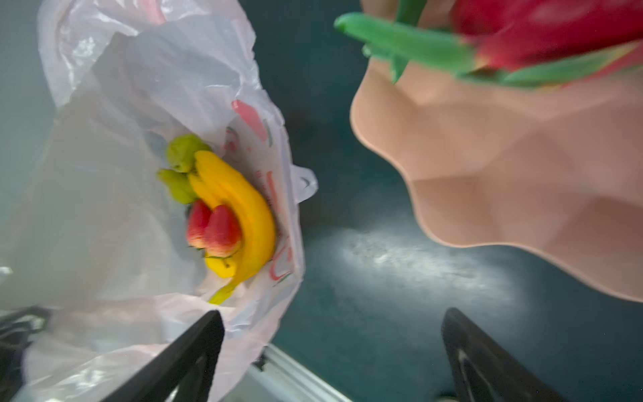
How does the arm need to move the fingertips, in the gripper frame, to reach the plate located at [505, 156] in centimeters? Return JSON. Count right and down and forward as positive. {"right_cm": 13.5, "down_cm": -3.8, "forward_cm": 10.9}
